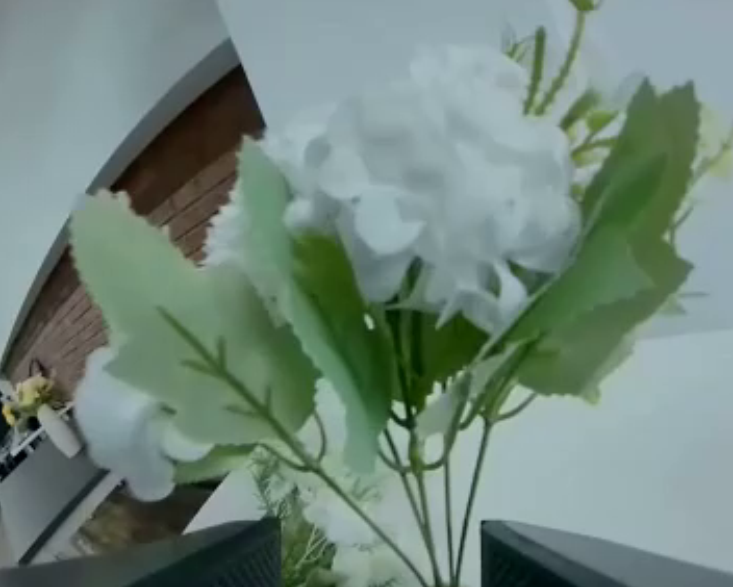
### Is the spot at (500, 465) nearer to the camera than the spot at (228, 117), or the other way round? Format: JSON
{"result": "spot at (500, 465)"}

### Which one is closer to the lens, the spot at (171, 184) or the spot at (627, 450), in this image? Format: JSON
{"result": "spot at (627, 450)"}

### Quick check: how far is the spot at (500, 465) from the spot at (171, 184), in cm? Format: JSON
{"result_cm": 98.1}

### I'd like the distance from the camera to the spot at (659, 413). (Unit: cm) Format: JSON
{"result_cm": 24.6}

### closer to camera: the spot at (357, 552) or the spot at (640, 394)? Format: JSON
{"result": "spot at (357, 552)"}

